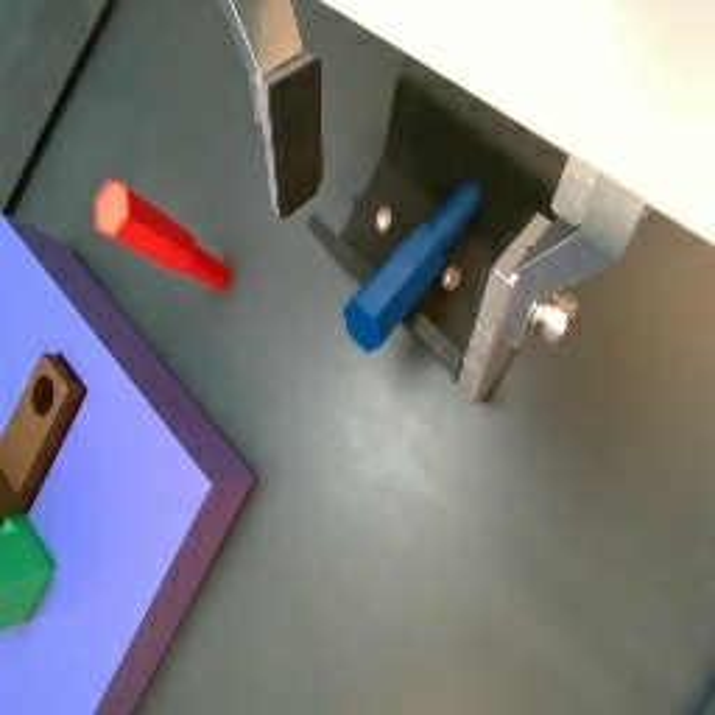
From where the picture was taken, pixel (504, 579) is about 243mm away.
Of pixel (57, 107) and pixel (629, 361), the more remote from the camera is pixel (57, 107).
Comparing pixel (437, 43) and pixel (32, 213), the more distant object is pixel (32, 213).
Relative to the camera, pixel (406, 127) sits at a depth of 259mm.
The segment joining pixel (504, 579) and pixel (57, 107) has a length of 453mm.
